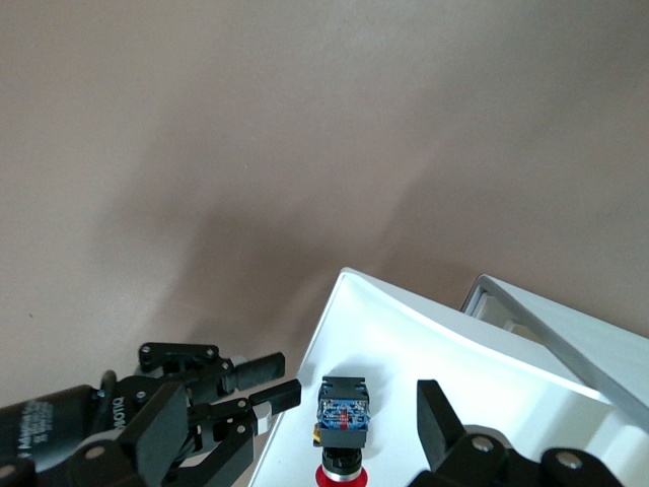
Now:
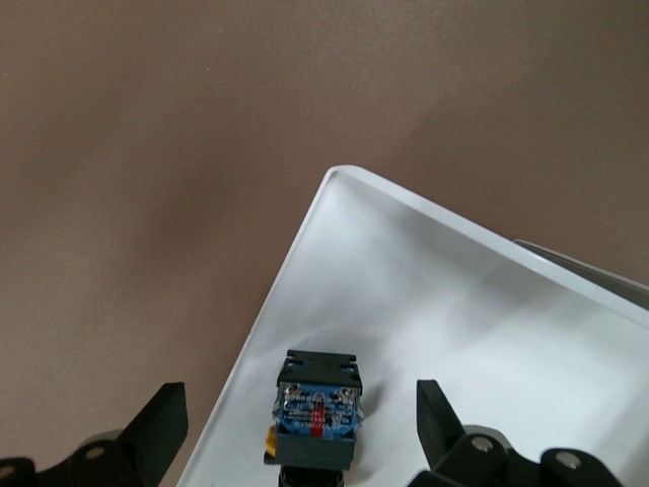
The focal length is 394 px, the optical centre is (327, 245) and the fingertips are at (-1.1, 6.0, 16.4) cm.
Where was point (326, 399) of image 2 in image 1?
[348, 407]
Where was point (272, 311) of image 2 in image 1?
[311, 356]
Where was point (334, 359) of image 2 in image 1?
[351, 381]
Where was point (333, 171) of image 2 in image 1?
[343, 274]
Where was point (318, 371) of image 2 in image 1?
[342, 391]
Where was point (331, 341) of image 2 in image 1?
[348, 368]
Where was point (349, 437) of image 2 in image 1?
[363, 429]
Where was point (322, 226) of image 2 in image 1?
[340, 304]
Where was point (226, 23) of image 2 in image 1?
[256, 133]
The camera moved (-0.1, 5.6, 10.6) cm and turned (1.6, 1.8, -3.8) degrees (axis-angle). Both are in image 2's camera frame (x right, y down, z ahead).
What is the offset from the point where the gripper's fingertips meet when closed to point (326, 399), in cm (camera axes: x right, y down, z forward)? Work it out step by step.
In image 1: (348, 407)
Lens distortion: small
Without the rotation = (348, 407) rotated by (-1.6, -1.8, 3.8) degrees = (325, 421)
Parallax in y = 421 - 399 = 22 px
Pixels from centre = 421 - 245 = 176 px
Depth = (focal length * move down - pixels from centre * move ahead) / parallax = (394 * 5.6 - 176 * 10.6) / 22 = (2206.4 - 1865.6) / 22 = 340.8 / 22 = 15.5 cm
Right of the camera = (x - centre x) * depth / focal length = (326 - 327) * 15.5 / 394 = 0.0 cm
Down from the camera = (y - centre y) * depth / focal length = (399 - 245) * 15.5 / 394 = 6.1 cm
Offset = (right, down, depth) - fingertips = (0.0, 6.1, 15.5) - (-1.1, 6.0, 16.4) = (1.1, 0.1, -0.9) cm
If I closed now, would that point be between the fingertips? yes
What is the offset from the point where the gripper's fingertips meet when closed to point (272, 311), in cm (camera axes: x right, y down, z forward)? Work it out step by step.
In image 1: (311, 356)
Lens distortion: small
Without the rotation = (311, 356) rotated by (-1.6, -1.8, 3.8) degrees = (291, 366)
Parallax in y = 366 - 311 = 55 px
Pixels from centre = 366 - 245 = 121 px
Depth = (focal length * move down - pixels from centre * move ahead) / parallax = (394 * 5.6 - 121 * 10.6) / 55 = (2206.4 - 1282.6) / 55 = 923.8 / 55 = 16.8 cm
Right of the camera = (x - centre x) * depth / focal length = (272 - 327) * 16.8 / 394 = -2.3 cm
Down from the camera = (y - centre y) * depth / focal length = (311 - 245) * 16.8 / 394 = 2.8 cm
Offset = (right, down, depth) - fingertips = (-2.3, 2.8, 16.8) - (-1.1, 6.0, 16.4) = (-1.2, -3.2, 0.4) cm
If I closed now, would that point be between the fingertips? no
